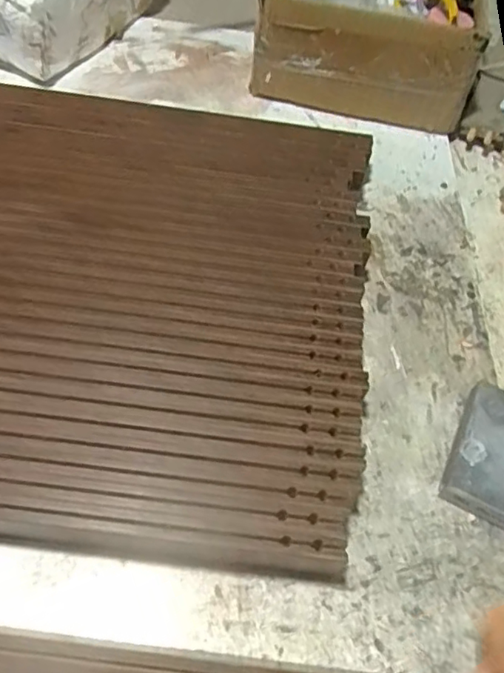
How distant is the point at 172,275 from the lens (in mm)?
463

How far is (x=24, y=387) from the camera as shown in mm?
394

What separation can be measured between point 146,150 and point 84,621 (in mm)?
394

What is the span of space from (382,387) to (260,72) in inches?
15.50

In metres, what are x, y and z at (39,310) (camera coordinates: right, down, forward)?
(-0.161, -0.020, 0.430)

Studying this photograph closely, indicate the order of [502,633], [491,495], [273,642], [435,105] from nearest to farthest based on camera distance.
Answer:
[502,633] → [273,642] → [491,495] → [435,105]

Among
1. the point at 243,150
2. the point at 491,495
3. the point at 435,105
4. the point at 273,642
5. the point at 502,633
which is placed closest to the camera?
the point at 502,633

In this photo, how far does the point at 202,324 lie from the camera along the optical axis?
17.25 inches

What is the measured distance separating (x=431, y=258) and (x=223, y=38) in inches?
16.25

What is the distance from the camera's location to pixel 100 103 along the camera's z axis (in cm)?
56.9

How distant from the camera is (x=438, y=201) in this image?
61.4 cm

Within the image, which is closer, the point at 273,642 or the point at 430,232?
the point at 273,642

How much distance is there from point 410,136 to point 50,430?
528 millimetres

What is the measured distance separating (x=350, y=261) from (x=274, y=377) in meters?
0.136

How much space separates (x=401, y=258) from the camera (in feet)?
1.842

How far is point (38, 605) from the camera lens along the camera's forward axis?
36.5 cm

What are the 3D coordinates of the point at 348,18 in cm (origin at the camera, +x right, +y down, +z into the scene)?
(9.9, -32.8, 57.8)

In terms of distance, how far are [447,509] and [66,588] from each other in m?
0.268

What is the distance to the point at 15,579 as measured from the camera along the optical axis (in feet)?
1.210

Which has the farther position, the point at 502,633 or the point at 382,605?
the point at 382,605

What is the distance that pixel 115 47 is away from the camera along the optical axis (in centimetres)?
69.9

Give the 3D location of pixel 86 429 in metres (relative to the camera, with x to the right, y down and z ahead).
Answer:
(-0.110, 0.061, 0.382)
